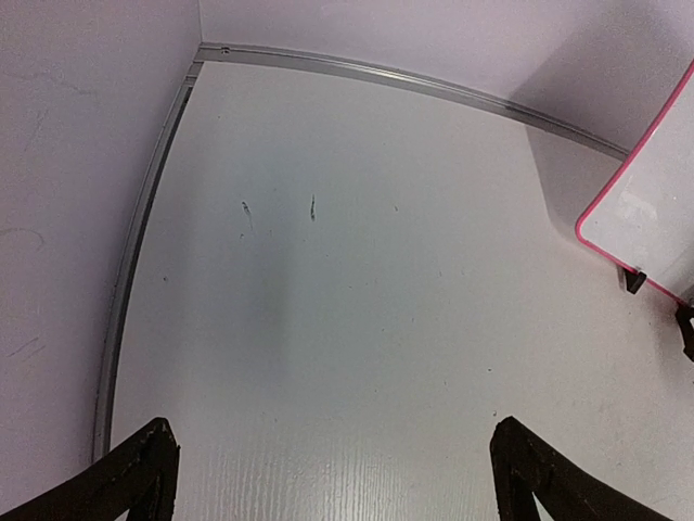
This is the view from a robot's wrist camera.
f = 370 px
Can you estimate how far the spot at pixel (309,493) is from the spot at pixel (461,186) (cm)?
Approximately 34.3 centimetres
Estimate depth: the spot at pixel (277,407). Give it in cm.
Approximately 28.2 centimetres
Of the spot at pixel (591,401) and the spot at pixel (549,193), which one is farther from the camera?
The spot at pixel (549,193)
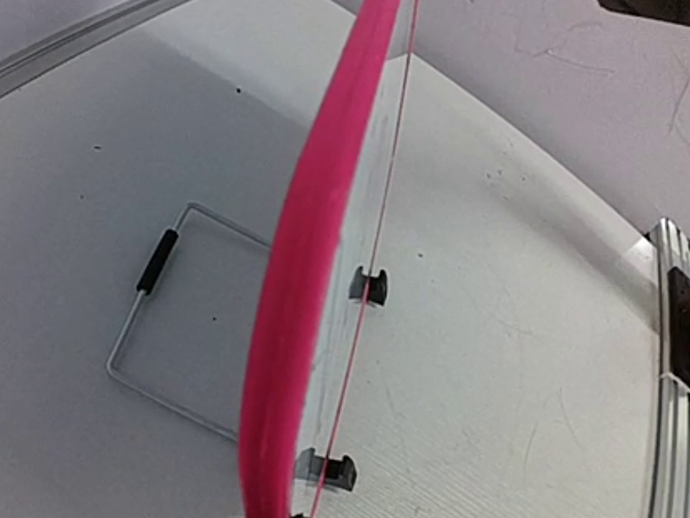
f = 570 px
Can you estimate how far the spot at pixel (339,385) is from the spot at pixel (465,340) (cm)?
Approximately 13.8 centimetres
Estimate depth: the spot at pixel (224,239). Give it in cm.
Approximately 43.3 centimetres
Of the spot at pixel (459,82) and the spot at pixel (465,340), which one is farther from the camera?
The spot at pixel (459,82)
